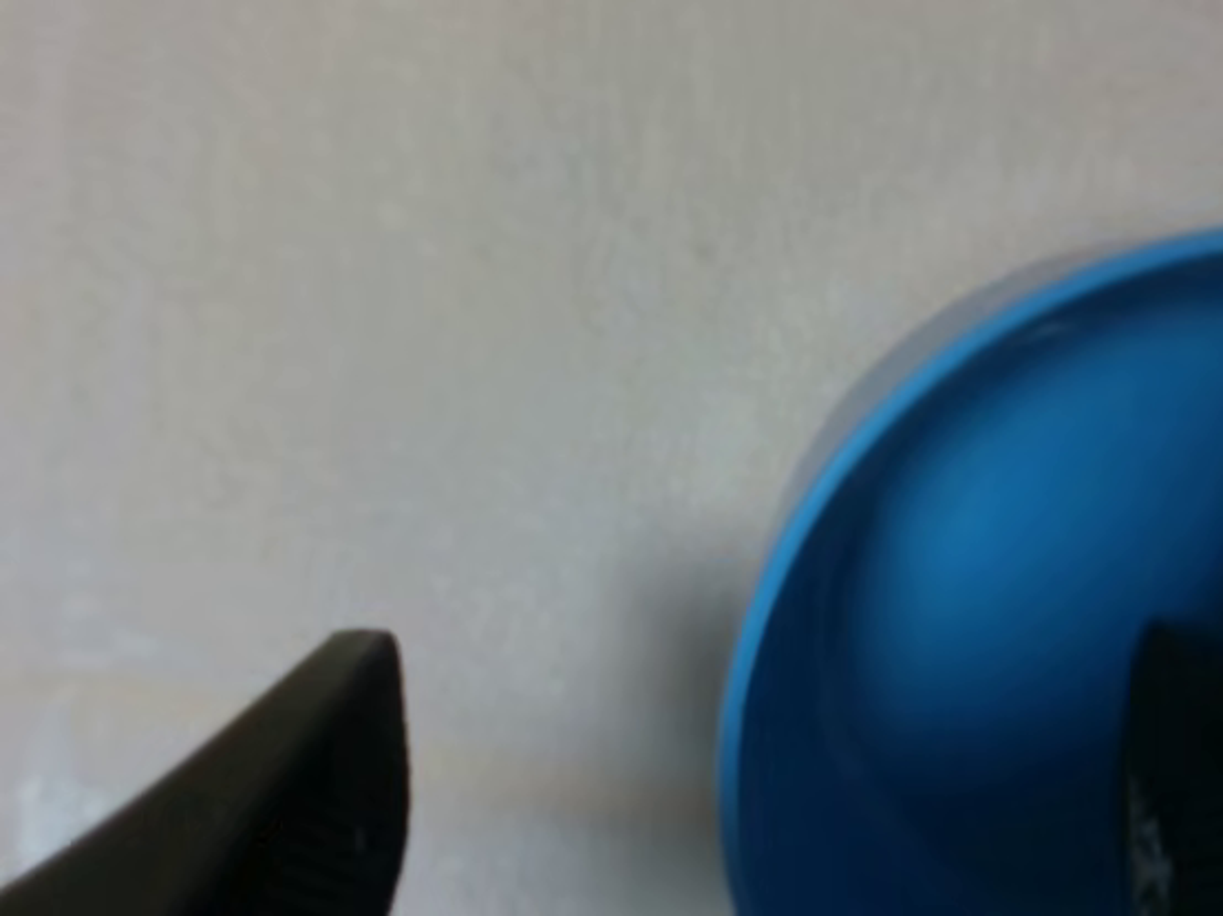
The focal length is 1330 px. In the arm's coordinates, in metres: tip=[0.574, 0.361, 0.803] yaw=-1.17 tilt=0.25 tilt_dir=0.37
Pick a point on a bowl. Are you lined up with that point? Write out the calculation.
Bowl: at (1164, 431)
Where the gripper would land: (734, 519)
Error right in the picture ≈ 0.062 m
Error up in the picture ≈ 0.014 m
Picture right, in the arm's axes = (cos(yaw), sin(yaw)) = (cos(-1.17), sin(-1.17)) = (0.390, -0.921)
Picture up, in the arm's axes = (-sin(yaw), cos(yaw)) = (0.921, 0.390)
Move = error right × picture right + error up × picture up = 0.062 × (0.390, -0.921) + 0.014 × (0.921, 0.390) = (0.037, -0.052) m
Target = tip + move = (0.574, 0.361) + (0.037, -0.052) = (0.611, 0.309) m
Distance to move = √(0.037² + (-0.052)²) = 0.064 m
Lined up (within 0.02 m)? 0.064 ≥ 0.02, so no
